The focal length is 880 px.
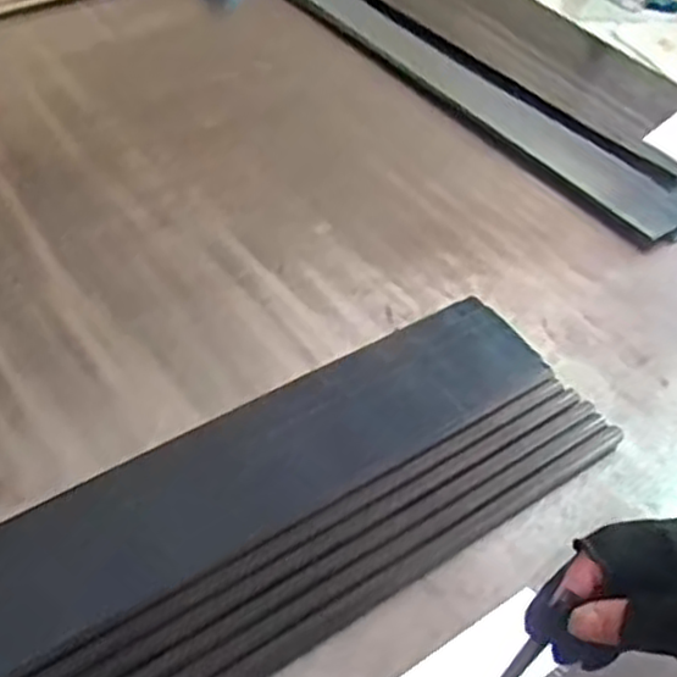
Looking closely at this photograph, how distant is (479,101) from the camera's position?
111.4cm

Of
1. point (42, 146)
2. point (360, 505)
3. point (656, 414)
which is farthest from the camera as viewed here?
point (42, 146)

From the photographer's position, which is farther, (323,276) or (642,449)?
(323,276)

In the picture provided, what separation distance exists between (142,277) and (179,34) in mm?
500

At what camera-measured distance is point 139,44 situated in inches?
47.13

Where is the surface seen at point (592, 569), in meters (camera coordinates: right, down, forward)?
(0.130, 0.118, 0.448)

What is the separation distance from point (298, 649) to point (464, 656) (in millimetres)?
119

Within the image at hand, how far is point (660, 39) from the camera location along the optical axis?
124.0 centimetres

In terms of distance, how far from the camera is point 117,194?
95.4 cm

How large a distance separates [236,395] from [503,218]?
378mm

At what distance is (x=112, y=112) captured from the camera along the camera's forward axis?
3.512 feet

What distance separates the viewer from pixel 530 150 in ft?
3.447

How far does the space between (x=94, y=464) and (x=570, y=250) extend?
0.534m

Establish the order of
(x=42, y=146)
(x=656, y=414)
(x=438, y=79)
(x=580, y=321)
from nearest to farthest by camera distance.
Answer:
(x=656, y=414), (x=580, y=321), (x=42, y=146), (x=438, y=79)

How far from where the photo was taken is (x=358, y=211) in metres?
0.972

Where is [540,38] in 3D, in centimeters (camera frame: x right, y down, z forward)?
(27.7, -41.0, 122.9)

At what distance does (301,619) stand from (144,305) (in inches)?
13.96

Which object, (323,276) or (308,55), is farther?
(308,55)

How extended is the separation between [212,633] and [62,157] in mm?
612

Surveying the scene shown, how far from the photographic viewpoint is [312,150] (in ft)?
3.337

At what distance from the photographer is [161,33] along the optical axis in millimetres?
1222

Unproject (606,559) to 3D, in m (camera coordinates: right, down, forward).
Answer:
(0.138, 0.113, 0.449)
